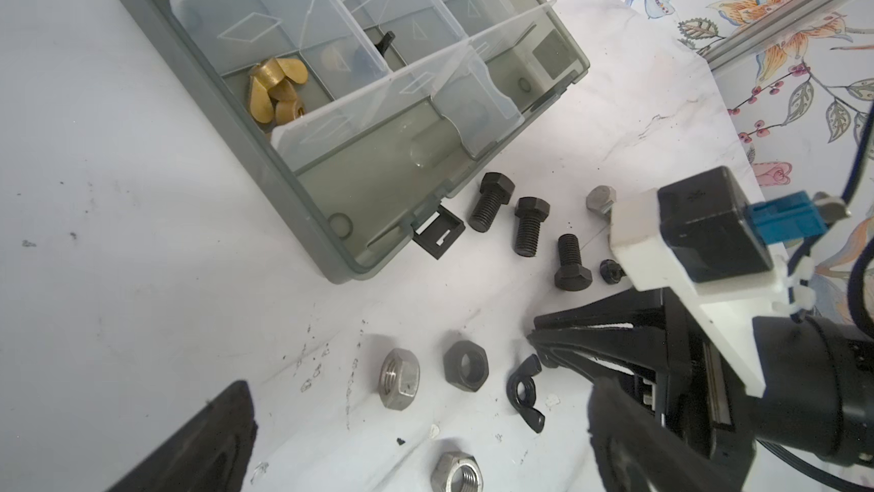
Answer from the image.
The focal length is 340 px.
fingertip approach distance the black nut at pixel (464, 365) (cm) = 7.9
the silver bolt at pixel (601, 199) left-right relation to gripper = right
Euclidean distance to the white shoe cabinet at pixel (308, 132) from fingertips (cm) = no white shoe cabinet in view
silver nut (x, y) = (400, 380)
